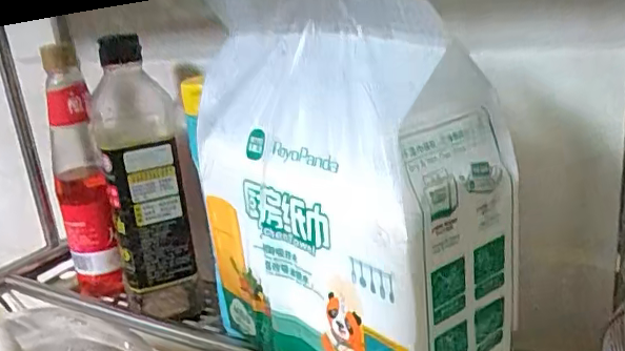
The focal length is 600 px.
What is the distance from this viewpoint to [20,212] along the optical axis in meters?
0.819

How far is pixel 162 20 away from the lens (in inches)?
21.10

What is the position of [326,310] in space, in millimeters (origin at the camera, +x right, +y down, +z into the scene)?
(8, 73, 320)

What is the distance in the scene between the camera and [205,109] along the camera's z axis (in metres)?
0.404

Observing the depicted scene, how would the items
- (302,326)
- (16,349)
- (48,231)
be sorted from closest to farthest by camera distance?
1. (302,326)
2. (16,349)
3. (48,231)

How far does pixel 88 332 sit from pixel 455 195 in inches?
17.63

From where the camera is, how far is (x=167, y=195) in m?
0.514

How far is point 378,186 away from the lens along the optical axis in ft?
0.891

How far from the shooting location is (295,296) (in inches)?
13.46

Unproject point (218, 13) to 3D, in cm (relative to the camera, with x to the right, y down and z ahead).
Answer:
(-6.4, -11.0, 40.2)

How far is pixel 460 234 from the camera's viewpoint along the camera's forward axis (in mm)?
270

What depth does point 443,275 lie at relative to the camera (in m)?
0.269

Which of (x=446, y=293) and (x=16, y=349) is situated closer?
(x=446, y=293)

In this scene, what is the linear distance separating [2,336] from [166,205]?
0.166 m

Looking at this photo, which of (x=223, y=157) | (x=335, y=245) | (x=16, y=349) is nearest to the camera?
(x=335, y=245)

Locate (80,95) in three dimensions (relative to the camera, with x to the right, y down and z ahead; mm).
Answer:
(-220, -76, 565)

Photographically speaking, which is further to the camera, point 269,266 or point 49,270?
point 49,270

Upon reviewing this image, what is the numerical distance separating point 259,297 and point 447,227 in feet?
0.525

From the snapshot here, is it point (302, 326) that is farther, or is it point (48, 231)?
point (48, 231)

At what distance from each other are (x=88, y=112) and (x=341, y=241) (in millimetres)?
353

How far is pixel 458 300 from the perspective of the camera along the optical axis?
0.280 m

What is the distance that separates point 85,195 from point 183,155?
141 millimetres

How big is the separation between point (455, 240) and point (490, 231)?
0.024 metres
